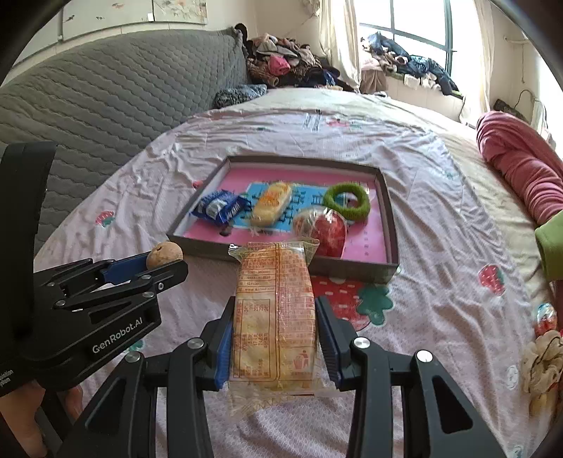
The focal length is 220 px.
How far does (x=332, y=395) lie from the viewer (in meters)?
0.154

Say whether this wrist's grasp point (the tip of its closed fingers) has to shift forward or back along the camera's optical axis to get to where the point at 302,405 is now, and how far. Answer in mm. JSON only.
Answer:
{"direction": "forward", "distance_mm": 22}

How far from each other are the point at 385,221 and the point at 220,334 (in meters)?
0.283

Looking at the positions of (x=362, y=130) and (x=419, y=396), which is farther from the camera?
(x=362, y=130)

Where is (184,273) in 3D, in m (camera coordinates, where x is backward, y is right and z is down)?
(-0.163, -0.077, 0.022)

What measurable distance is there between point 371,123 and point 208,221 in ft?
2.133

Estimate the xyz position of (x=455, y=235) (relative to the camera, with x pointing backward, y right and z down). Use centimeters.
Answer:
(-27.0, 29.1, -1.7)

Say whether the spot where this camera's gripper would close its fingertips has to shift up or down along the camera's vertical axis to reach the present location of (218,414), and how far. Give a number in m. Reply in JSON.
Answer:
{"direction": "down", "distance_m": 0.115}

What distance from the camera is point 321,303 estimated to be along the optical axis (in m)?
0.102

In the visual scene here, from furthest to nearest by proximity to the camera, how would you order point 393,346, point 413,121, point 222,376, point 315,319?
point 413,121
point 393,346
point 315,319
point 222,376

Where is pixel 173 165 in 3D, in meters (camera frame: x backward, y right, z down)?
(-0.472, -0.269, -0.204)

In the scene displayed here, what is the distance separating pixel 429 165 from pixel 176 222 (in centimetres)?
56.3

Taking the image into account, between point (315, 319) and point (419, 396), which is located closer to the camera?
point (419, 396)

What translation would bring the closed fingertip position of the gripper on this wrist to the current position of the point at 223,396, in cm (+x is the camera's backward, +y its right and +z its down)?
(-3.0, -5.3, 10.1)

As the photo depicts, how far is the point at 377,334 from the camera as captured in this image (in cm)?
19.4

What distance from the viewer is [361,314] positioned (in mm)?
213

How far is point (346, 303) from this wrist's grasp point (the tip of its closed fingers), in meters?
0.122

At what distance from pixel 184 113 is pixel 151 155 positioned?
455mm

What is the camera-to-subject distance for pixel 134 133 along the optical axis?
23.27 inches

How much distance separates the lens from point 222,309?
23.0 centimetres

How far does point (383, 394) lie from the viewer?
48 mm

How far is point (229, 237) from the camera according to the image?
300 mm

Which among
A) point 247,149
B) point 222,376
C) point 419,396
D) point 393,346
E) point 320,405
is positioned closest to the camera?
point 419,396

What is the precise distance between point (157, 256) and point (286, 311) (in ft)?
0.400

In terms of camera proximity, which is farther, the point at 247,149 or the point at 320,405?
the point at 247,149

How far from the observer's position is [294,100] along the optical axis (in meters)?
0.934

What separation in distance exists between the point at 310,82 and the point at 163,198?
163.6 cm
